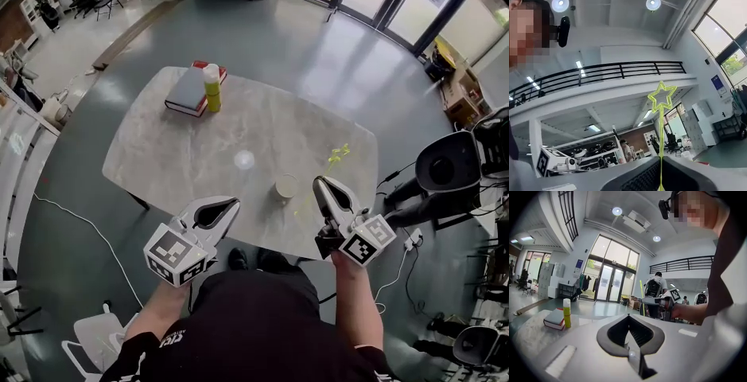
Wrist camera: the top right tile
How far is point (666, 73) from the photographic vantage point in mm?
3478

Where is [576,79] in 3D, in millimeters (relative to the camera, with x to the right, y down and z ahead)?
(-1549, -503, 2991)

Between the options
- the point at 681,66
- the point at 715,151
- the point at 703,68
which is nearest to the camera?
the point at 715,151

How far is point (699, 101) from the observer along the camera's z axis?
9.101 ft

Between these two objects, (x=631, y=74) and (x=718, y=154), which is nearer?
(x=718, y=154)

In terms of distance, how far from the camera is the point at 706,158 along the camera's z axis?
1.567 m

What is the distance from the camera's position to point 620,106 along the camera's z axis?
12.841 ft

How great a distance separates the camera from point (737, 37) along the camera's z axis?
144.5 centimetres

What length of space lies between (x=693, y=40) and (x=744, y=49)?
191.4 centimetres

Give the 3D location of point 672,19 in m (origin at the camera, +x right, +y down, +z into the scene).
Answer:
(1.753, -3.606, 3.652)

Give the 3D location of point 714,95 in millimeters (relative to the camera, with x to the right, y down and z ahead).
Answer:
(2820, -102, 2376)

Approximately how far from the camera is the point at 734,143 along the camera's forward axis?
1301 millimetres

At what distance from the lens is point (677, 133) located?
179.82 inches

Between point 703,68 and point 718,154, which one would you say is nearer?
point 718,154

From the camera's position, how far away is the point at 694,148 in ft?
9.729

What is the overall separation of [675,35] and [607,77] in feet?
11.021

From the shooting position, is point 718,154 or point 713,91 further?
point 713,91

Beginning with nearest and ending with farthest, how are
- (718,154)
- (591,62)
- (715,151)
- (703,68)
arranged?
(718,154) < (715,151) < (703,68) < (591,62)

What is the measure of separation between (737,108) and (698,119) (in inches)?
57.88

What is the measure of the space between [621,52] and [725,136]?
4865 millimetres

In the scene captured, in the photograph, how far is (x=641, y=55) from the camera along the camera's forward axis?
3903 millimetres

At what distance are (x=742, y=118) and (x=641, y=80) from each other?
10.267 feet

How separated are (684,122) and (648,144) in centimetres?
264.9
